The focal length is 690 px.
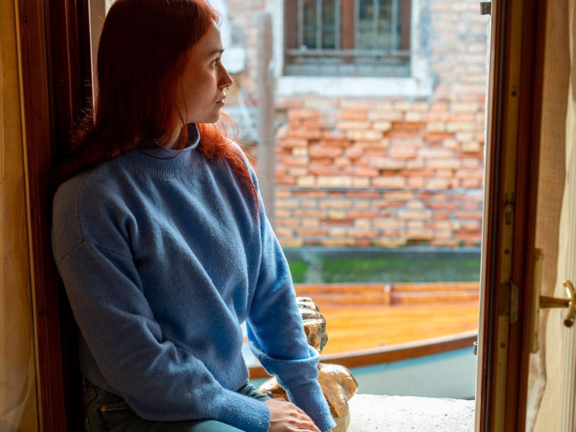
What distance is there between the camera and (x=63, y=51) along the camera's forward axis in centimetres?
106

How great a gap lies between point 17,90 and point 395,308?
369cm

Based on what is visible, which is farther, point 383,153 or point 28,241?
point 383,153

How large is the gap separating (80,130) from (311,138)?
3.54 meters

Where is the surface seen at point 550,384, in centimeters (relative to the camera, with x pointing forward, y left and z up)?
(92, -35, -22)

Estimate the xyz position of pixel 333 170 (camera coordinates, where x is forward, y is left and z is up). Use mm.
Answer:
(4571, -301, 300)

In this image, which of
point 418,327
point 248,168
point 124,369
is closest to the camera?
point 124,369

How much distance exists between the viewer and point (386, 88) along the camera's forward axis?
4536 mm

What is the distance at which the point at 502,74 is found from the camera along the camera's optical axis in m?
0.87

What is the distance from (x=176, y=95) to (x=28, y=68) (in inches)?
8.3

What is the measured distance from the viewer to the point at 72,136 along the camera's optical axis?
108 cm

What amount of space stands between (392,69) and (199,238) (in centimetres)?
381

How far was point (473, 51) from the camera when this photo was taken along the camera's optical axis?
14.7 feet

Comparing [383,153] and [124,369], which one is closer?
[124,369]

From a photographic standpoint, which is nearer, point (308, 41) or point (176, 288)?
point (176, 288)

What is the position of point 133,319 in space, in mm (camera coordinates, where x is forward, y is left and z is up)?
(960, 213, -143)

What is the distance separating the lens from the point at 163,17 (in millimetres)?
1002

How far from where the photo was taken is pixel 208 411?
3.29ft

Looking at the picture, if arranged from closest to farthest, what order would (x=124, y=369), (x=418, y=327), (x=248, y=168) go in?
(x=124, y=369) → (x=248, y=168) → (x=418, y=327)

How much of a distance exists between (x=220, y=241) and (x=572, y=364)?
53cm

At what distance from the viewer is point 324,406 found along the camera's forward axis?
1199mm

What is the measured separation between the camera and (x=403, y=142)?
4.53m

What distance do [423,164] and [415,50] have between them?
0.75 meters
